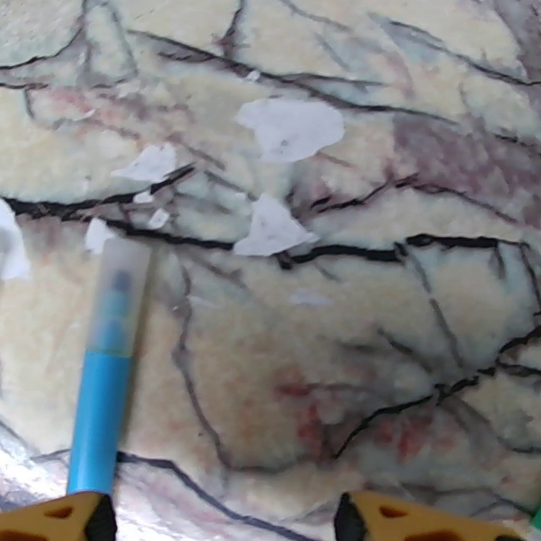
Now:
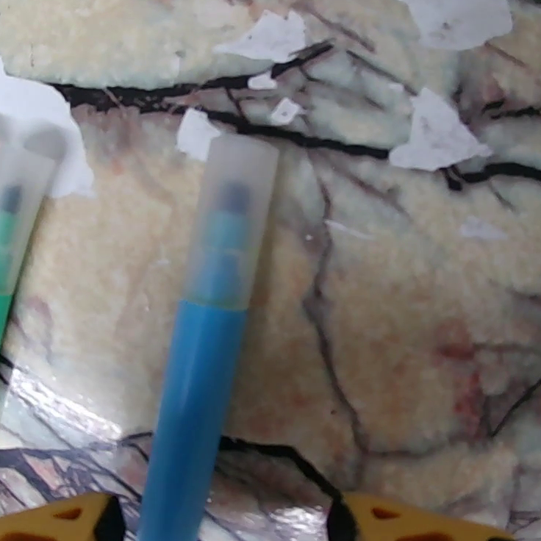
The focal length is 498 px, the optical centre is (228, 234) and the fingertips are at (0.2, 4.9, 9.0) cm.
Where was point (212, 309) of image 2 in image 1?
[105, 358]
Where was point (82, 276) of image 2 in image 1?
[22, 335]
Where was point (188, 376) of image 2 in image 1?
[93, 406]
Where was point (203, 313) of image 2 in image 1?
[100, 361]
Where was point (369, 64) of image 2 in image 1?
[221, 179]
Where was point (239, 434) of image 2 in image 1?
[132, 450]
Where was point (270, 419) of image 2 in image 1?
[154, 439]
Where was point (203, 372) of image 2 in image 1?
[100, 400]
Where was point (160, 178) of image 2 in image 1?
[74, 267]
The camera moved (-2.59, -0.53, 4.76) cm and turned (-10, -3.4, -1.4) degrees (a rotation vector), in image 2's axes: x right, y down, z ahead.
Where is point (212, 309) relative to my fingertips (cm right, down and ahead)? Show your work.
Match in image 1: (105, 358)
Lens distortion: too large to triangulate
Depth by eye ≈ 10.4 cm
Right of the camera = (x − centre x) × depth ÷ focal length = (212 − 228) × 10.4 ÷ 498 = -0.3 cm
Down from the camera = (y − centre y) × depth ÷ focal length = (309 − 234) × 10.4 ÷ 498 = 1.6 cm
Offset = (right, down, depth) − fingertips = (-0.3, 1.6, 10.4) − (0.2, 4.9, 9.0) = (-0.5, -3.3, 1.4) cm
Would closing now pinch that exact spot? no
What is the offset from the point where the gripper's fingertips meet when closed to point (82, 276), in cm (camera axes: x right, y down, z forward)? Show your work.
Match in image 1: (22, 335)
Lens distortion: too large to triangulate
Depth by eye ≈ 11.7 cm
Right of the camera = (x − centre x) × depth ÷ focal length = (82 − 228) × 11.7 ÷ 498 = -3.4 cm
Down from the camera = (y − centre y) × depth ÷ focal length = (276 − 234) × 11.7 ÷ 498 = 1.0 cm
Offset = (right, down, depth) − fingertips = (-3.4, 1.0, 11.7) − (0.2, 4.9, 9.0) = (-3.6, -3.9, 2.7) cm
Would closing now pinch that exact spot? no
